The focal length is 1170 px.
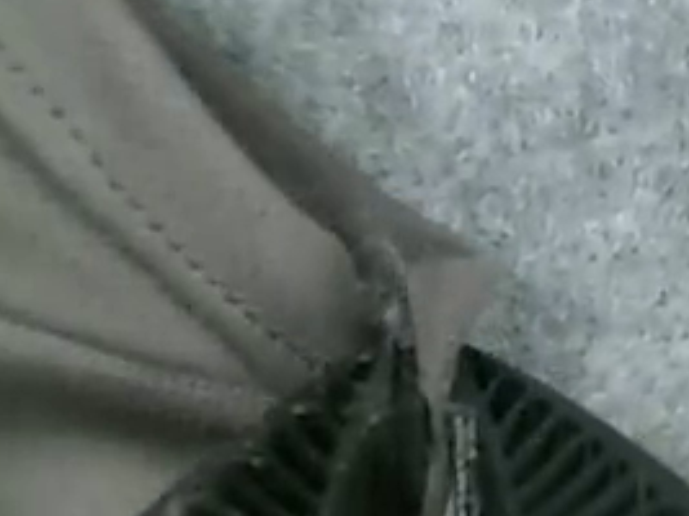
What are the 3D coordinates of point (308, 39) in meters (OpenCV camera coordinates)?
(-0.004, -0.025, 0.134)

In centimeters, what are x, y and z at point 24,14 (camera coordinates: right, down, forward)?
(-3.2, -2.5, 12.4)

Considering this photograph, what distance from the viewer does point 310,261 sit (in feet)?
0.433

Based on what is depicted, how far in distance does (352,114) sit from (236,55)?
0.014 meters

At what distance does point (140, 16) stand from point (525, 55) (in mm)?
44

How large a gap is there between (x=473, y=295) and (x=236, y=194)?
3.0cm

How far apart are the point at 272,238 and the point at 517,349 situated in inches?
1.34

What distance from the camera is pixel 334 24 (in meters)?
0.134

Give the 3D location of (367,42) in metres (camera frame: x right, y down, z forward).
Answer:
(0.003, -0.025, 0.135)

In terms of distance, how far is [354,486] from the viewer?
4.42 inches

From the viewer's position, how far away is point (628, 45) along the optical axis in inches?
5.48

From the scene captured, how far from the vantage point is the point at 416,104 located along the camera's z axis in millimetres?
137

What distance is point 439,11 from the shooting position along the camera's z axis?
13.6 cm

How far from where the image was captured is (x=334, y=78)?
0.444 feet

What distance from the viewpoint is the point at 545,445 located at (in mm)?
112

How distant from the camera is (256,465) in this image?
0.110 meters

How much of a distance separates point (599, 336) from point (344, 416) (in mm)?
40
